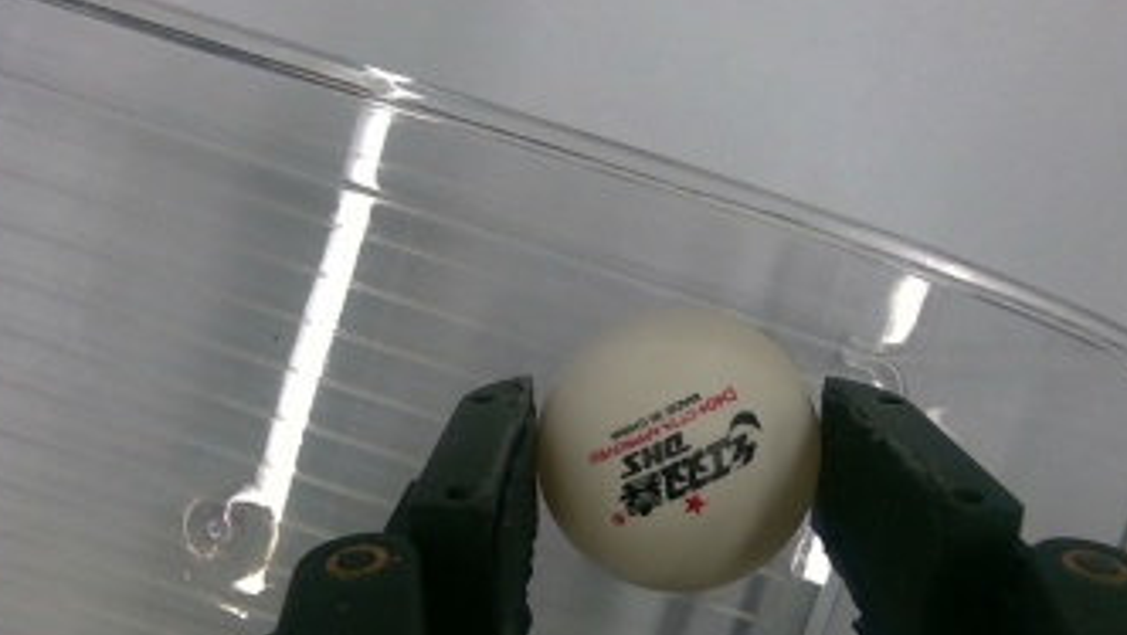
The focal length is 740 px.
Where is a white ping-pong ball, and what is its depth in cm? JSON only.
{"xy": [677, 415], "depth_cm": 7.6}
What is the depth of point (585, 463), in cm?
8.0
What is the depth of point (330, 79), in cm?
15.3
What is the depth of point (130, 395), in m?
0.157
